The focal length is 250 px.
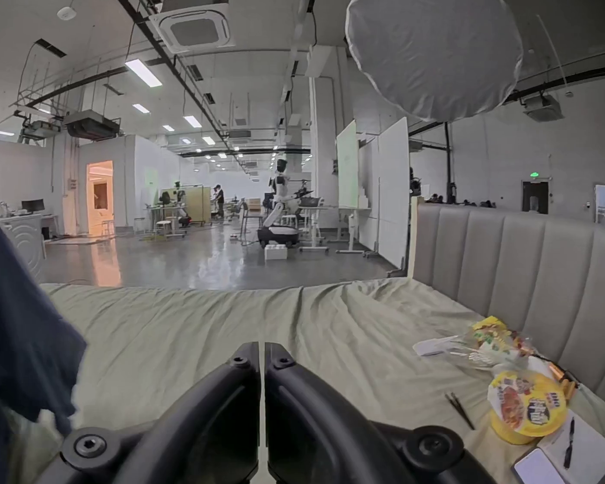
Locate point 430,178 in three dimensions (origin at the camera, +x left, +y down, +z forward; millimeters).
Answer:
(-4901, -2326, 8404)

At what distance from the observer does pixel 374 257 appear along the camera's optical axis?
3.643 m

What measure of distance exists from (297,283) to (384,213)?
1573mm

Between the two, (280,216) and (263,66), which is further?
(263,66)

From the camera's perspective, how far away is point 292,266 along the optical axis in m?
3.245

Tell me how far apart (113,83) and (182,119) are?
262.5cm

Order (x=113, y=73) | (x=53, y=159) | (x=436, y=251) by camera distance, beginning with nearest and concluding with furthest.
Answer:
(x=436, y=251) → (x=113, y=73) → (x=53, y=159)

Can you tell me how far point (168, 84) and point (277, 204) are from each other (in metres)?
5.074

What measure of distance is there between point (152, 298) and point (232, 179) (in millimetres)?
6915

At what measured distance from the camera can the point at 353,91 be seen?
6.610 meters

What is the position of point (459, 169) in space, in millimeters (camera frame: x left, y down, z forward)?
(-5894, -2612, 7730)

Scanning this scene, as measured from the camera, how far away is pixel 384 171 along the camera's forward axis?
3147 mm

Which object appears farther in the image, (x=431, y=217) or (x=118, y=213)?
(x=118, y=213)

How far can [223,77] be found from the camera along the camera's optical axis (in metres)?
5.985

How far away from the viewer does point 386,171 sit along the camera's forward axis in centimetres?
306.3

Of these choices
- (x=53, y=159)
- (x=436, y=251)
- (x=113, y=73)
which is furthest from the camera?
(x=53, y=159)

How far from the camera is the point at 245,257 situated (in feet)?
12.330

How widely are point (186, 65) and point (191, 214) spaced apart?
4570mm

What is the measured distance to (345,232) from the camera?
559.5cm

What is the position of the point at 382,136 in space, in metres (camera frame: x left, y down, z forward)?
(-1.138, -1.435, 3.100)

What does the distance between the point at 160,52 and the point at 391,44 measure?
13.896ft

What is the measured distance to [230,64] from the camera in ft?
18.190

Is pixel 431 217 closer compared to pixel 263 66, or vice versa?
pixel 431 217
